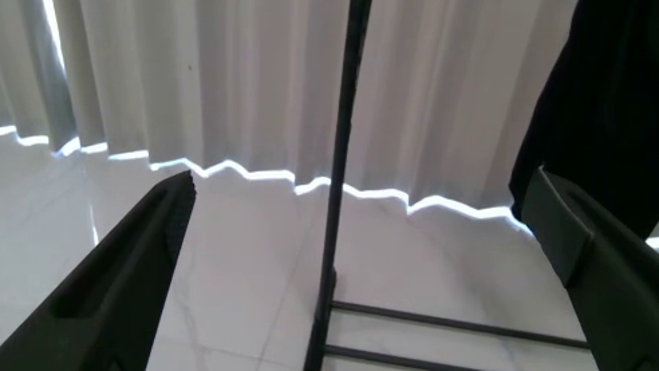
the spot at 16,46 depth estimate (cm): 143.7
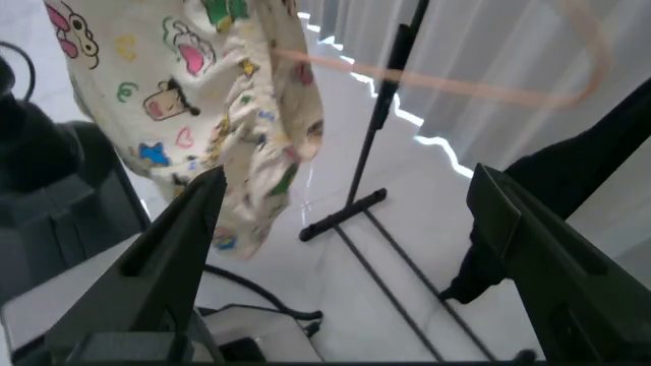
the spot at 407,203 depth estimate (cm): 135.4
